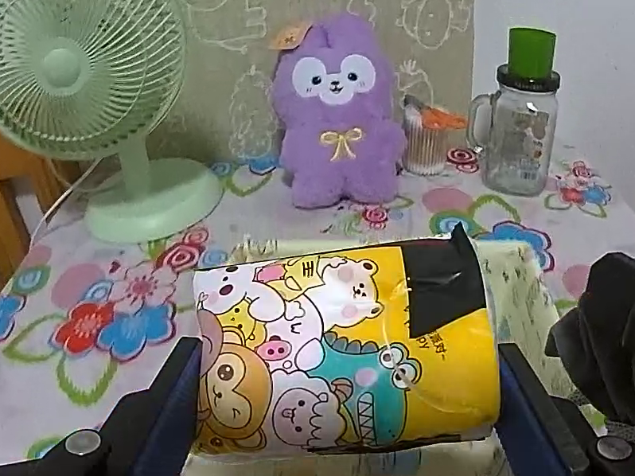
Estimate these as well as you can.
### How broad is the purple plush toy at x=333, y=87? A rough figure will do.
12 cm or so.

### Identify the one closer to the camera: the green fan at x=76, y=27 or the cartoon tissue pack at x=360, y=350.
That would be the cartoon tissue pack.

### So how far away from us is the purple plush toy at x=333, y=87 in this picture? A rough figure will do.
51 cm.

